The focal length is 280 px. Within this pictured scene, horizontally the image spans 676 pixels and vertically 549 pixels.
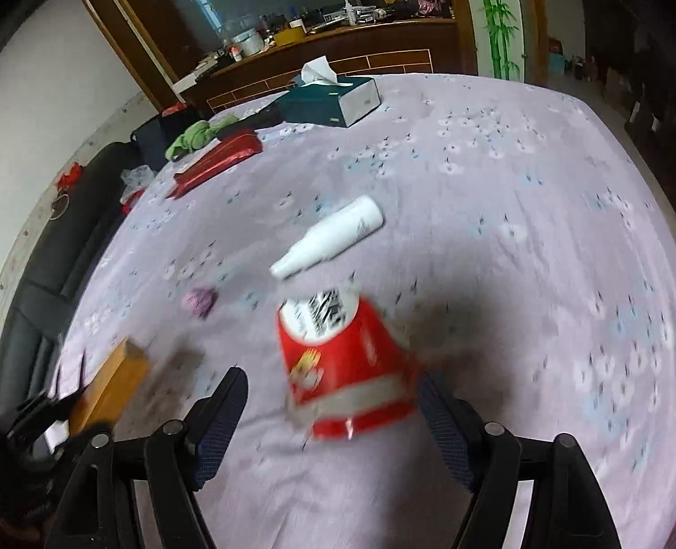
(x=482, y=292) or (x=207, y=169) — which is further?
(x=207, y=169)

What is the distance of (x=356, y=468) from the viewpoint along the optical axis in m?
0.137

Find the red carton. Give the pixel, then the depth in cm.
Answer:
(342,370), 15.0 cm

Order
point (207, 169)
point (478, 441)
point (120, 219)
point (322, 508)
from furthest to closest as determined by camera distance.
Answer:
point (120, 219)
point (207, 169)
point (322, 508)
point (478, 441)

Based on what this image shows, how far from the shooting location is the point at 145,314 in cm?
27.0

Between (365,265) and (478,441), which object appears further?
(365,265)

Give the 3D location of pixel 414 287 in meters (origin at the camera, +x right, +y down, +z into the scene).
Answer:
(0.056, 0.009, 0.195)

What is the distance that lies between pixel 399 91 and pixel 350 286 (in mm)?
386

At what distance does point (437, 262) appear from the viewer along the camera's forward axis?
0.200 metres

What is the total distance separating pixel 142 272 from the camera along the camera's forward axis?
1.051 ft

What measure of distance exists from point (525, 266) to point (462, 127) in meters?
0.217

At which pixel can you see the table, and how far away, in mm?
(540, 213), 196 mm

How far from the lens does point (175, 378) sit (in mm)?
210

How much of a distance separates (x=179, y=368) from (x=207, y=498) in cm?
12.2

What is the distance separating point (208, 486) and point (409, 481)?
0.493 ft

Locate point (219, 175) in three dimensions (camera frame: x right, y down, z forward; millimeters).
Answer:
(-186, -160, 388)

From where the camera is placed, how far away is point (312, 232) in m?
0.218

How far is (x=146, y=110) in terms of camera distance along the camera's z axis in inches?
44.78

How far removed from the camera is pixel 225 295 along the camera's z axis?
0.798 feet
